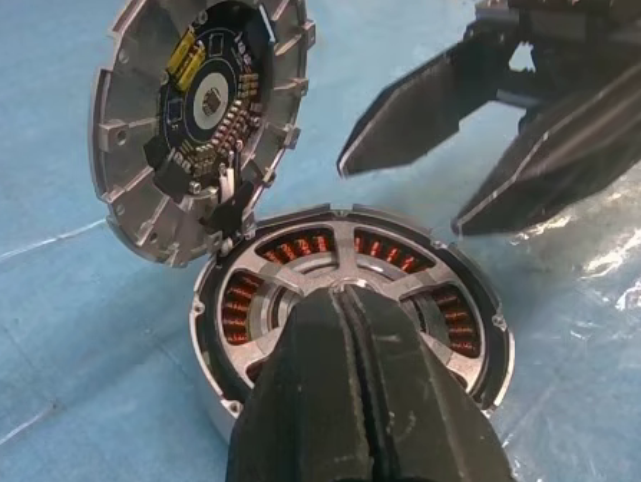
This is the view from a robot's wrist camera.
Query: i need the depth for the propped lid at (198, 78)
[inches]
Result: About 5.7 in.
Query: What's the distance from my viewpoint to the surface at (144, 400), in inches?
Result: Looks like 6.7 in.
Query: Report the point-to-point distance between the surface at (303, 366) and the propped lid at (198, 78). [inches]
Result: Just about 3.9 in.
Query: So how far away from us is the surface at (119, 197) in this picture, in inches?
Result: The camera is 5.1 in from the surface at (119, 197).
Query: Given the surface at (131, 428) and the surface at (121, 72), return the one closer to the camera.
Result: It's the surface at (121, 72).
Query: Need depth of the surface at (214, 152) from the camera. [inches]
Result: Depth: 6.5 in.
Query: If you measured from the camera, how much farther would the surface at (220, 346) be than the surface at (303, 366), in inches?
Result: About 3.2 in.
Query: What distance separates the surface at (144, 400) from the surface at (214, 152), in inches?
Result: I get 3.1 in.
